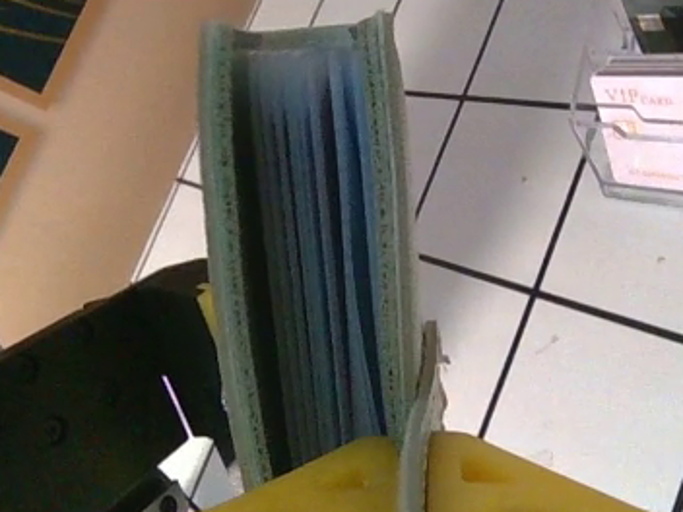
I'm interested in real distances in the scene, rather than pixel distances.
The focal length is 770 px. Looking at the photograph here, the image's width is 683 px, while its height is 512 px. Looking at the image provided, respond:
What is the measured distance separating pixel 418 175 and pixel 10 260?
424 mm

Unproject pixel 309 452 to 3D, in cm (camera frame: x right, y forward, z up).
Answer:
(-0.4, 10.3, -2.6)

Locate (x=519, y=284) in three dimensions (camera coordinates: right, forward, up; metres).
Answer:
(0.090, 0.383, -0.014)

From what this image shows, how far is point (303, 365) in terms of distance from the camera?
4.00 inches

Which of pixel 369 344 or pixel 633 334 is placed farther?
pixel 633 334

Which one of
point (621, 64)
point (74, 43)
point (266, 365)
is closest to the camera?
point (266, 365)

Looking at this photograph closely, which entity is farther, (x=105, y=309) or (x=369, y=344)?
(x=105, y=309)

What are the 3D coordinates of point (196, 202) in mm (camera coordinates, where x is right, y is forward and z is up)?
(-120, 650, 45)

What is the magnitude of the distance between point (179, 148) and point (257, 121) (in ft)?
2.162

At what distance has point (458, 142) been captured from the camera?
446 mm

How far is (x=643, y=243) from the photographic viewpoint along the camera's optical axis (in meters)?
0.340

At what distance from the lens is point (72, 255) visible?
73.6 centimetres

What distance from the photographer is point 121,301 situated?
193 millimetres

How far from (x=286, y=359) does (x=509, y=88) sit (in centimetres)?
36.3

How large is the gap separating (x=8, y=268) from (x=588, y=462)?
0.560 metres

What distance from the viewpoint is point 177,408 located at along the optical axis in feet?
0.662

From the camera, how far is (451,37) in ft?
1.582

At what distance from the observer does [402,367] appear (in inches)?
3.70

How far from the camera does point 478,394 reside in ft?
1.250

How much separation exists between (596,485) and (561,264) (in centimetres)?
10.3

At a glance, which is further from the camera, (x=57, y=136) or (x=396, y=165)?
(x=57, y=136)

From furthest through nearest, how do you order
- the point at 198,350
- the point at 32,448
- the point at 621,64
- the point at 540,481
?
the point at 621,64, the point at 198,350, the point at 32,448, the point at 540,481
